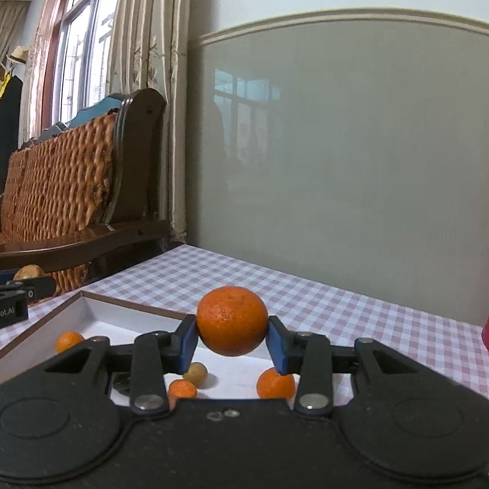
Can the hand, opened 4.5 centimetres, get around the orange near x=232, y=320? Answer in JSON.
Answer: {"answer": true}
Which of the two, the counter near x=371, y=312 or the orange near x=232, y=320, is further from the camera? Answer in JSON.
Answer: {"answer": "counter"}
Estimate how far from the lens the white box near x=51, y=323 is. Answer in centimeters. Answer in JSON.
Answer: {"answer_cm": 29.2}
